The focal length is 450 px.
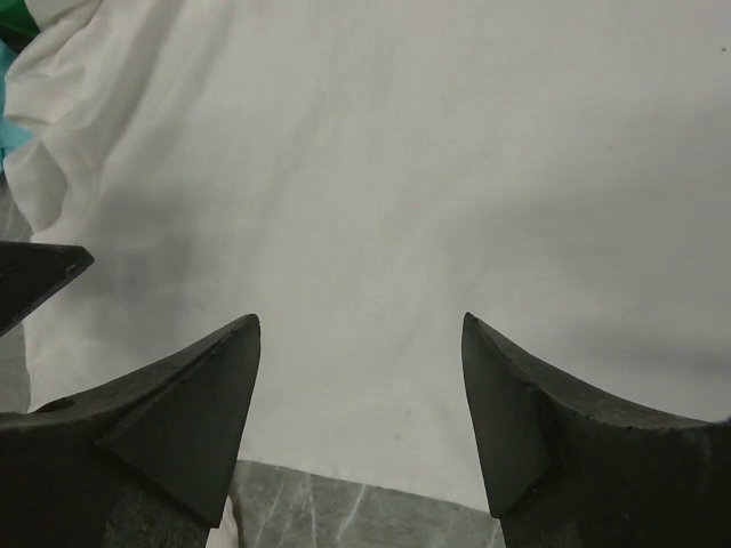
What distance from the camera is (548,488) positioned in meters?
0.073

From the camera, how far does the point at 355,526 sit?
0.272m

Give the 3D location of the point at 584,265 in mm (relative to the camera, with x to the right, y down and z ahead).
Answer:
(100, -3, 214)

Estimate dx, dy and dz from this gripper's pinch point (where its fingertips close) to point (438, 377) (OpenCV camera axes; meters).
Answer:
(0.040, 0.040, 0.098)

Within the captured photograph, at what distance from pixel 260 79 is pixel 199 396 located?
25.3 cm

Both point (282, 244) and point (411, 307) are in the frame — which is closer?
point (411, 307)

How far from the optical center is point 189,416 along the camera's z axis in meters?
0.094

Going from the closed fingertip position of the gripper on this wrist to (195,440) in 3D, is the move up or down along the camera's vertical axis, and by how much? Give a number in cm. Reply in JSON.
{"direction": "down", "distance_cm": 1.8}

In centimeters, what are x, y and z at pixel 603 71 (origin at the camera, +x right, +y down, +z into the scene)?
(10.7, -9.4, 20.8)

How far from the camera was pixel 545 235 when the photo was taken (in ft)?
0.725

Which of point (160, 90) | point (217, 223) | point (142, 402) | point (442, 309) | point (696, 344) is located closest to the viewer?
point (142, 402)

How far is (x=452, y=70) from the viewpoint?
0.239 metres

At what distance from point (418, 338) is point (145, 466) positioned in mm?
187

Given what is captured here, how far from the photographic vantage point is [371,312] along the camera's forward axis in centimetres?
26.4

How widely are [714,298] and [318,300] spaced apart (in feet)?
0.664

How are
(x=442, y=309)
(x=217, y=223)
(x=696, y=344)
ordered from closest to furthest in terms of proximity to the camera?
(x=696, y=344)
(x=442, y=309)
(x=217, y=223)

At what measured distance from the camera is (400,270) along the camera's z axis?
10.06 inches

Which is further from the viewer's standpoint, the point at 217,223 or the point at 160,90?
the point at 160,90

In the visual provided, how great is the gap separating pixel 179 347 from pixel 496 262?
9.51 inches

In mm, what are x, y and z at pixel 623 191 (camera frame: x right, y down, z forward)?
(115, -37, 206)

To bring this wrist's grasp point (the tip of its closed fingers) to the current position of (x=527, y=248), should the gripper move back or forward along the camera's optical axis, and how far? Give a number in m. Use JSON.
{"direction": "forward", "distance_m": 0.076}

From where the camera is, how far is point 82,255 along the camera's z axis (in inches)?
10.85

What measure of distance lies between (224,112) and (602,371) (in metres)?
0.282

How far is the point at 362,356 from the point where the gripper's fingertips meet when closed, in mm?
122

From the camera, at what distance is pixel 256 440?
1.000 ft

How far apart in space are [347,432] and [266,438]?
0.065m

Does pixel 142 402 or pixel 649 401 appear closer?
pixel 142 402
